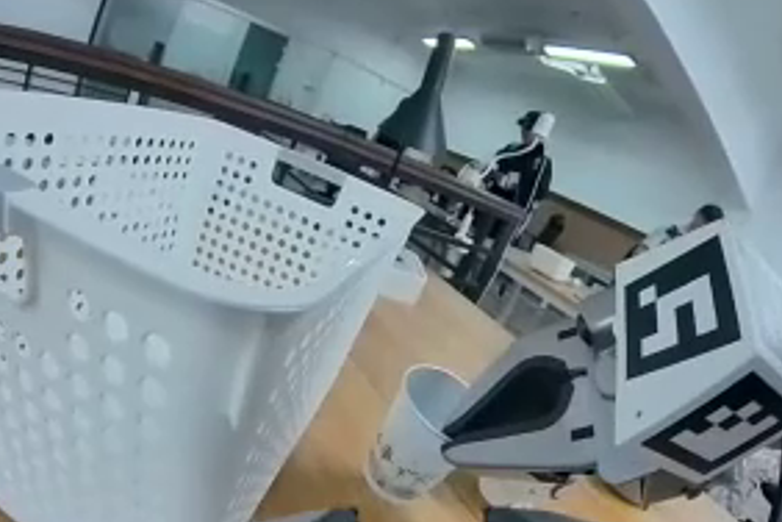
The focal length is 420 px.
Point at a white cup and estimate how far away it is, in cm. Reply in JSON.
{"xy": [406, 467], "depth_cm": 27.8}
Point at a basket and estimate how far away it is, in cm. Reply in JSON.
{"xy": [134, 298], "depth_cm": 9.4}
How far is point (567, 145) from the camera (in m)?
5.03
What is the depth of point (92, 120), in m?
0.25
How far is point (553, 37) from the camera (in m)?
4.42
